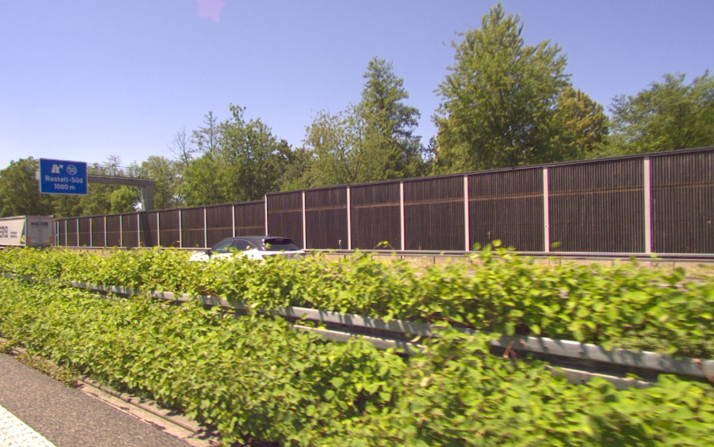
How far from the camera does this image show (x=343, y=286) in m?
4.82

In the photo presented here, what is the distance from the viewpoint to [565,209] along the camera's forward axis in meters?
22.7

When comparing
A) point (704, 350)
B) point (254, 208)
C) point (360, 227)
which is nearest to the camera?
point (704, 350)

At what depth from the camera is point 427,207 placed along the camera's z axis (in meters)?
27.0

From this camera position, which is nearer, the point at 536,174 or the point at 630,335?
the point at 630,335

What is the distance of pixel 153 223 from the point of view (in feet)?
149

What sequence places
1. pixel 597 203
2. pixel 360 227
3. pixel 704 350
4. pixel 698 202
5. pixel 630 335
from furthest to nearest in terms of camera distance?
pixel 360 227
pixel 597 203
pixel 698 202
pixel 630 335
pixel 704 350

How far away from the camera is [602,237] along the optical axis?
21786mm

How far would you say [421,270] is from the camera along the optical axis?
168 inches

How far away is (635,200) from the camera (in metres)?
21.1

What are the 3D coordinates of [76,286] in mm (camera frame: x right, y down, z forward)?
(-5174, 1132, 8315)

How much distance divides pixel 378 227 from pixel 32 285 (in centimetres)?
2115

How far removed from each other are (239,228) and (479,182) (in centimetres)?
2003

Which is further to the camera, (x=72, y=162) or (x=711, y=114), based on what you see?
(x=72, y=162)

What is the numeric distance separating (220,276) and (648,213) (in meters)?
20.3

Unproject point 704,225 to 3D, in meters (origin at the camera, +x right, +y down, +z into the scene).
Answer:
(13.64, 0.11, 19.70)

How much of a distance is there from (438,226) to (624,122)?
20181 millimetres

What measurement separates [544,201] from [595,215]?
2252 mm

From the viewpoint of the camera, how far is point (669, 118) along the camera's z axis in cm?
3165

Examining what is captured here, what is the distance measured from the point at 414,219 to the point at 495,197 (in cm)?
480

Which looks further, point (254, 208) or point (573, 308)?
point (254, 208)

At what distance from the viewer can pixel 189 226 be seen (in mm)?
41625

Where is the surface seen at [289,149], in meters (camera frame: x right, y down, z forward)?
(-8.13, -8.49, 55.75)
